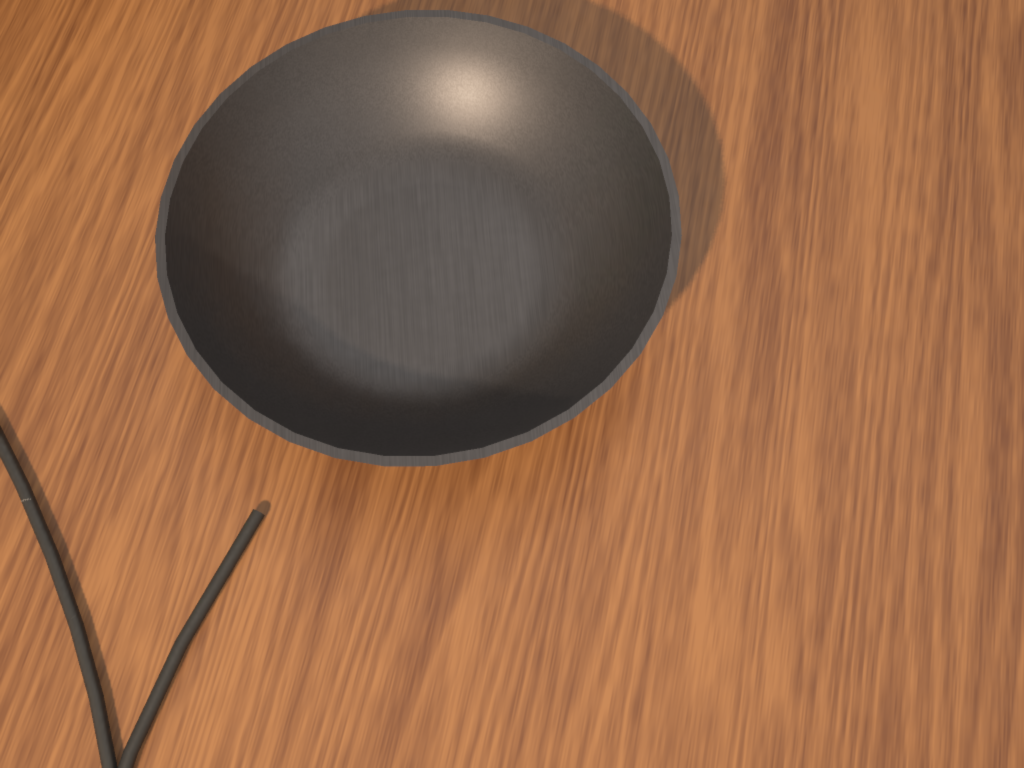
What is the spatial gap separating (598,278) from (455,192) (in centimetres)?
6.3

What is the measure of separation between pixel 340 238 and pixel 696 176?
12.8 cm

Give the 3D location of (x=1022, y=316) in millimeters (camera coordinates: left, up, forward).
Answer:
(-172, 23, 351)

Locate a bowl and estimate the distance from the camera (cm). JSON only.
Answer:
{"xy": [418, 238], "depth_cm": 35.9}

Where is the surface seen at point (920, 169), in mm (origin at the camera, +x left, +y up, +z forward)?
(-146, 77, 373)

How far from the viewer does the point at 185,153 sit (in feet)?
1.09

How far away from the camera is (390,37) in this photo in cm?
35.5

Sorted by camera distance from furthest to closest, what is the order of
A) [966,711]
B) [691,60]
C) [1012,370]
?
[691,60]
[1012,370]
[966,711]

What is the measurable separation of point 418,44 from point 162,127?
0.10 m

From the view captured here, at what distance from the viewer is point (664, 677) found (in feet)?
1.01

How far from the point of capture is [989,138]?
378 millimetres

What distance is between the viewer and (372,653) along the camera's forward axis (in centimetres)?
31.0

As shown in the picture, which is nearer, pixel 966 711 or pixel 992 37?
pixel 966 711

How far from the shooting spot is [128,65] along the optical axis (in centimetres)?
39.2

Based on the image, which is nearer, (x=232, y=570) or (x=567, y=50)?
(x=232, y=570)

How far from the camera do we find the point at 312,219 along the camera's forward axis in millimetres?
361

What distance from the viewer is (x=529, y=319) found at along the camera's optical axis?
34.7 cm

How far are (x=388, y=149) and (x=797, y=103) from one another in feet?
0.49
